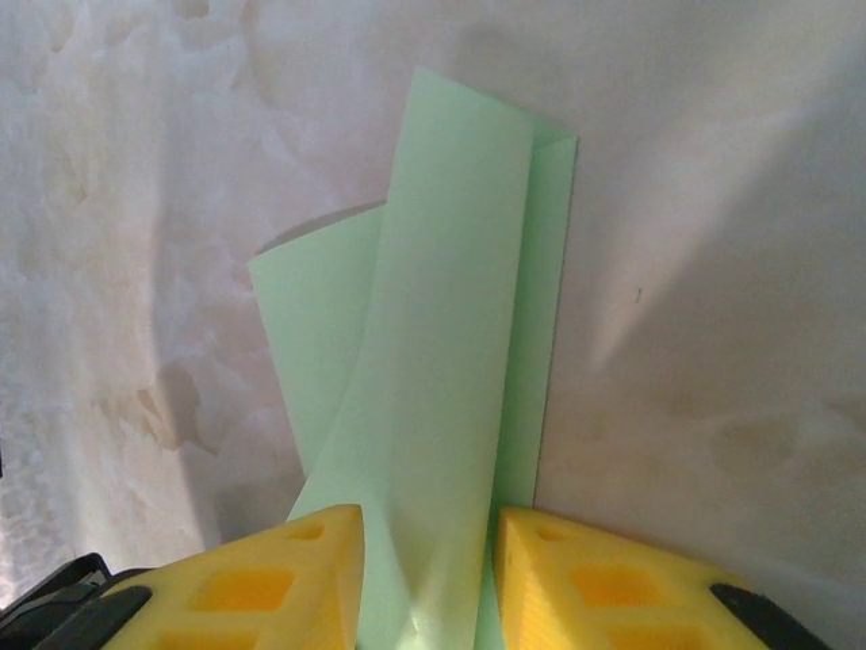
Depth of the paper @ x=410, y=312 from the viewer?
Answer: 0.090 metres
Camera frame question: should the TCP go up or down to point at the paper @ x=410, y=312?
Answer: Up
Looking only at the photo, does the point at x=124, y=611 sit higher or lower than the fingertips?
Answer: Lower
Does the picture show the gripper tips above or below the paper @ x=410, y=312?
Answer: Below
